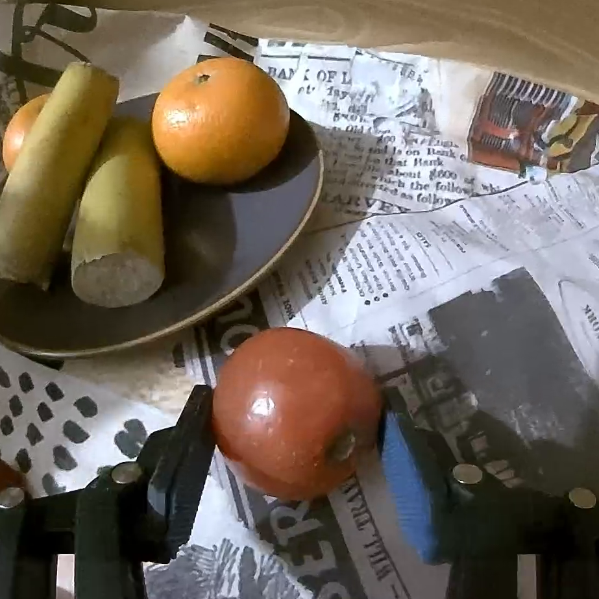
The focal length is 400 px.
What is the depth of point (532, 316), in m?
0.142
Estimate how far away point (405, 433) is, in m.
0.091
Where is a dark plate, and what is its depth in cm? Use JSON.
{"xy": [223, 237], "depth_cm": 16.7}
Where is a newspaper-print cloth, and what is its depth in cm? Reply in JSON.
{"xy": [551, 281], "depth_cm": 15.2}
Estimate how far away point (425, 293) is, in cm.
15.3
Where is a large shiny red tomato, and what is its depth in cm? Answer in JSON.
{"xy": [295, 404], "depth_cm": 9.2}
